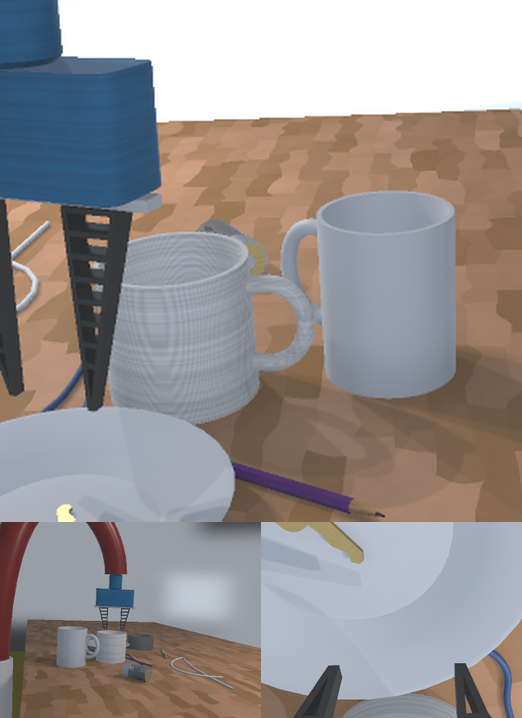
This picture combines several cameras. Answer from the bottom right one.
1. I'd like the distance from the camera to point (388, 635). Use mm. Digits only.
186
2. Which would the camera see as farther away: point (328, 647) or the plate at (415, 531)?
point (328, 647)
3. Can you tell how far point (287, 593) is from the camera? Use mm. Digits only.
181
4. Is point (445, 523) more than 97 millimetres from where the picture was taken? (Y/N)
Y
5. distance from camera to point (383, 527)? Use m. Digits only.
0.156
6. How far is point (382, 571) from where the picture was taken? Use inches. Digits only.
6.7
